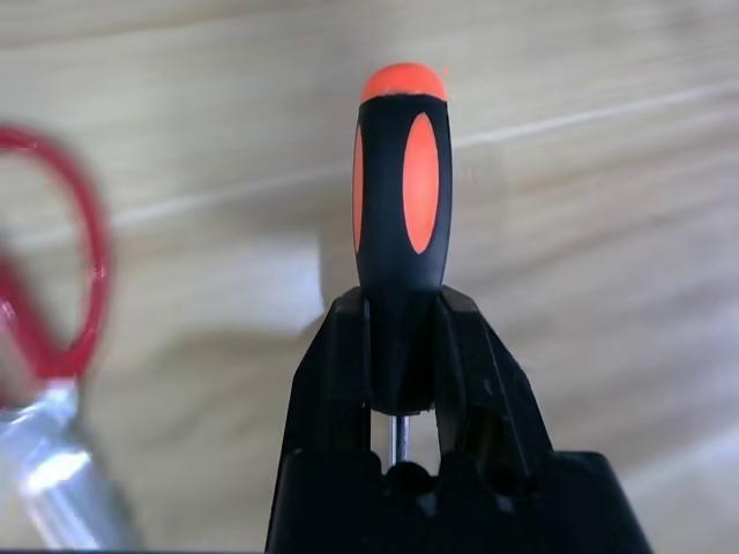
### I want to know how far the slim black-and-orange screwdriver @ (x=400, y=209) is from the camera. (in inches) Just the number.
4

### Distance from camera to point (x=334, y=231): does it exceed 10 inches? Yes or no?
No.

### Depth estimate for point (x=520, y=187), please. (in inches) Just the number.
7

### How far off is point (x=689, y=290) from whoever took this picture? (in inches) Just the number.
7

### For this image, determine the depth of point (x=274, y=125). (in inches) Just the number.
7

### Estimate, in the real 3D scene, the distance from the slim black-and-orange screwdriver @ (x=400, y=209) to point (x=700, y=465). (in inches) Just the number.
6

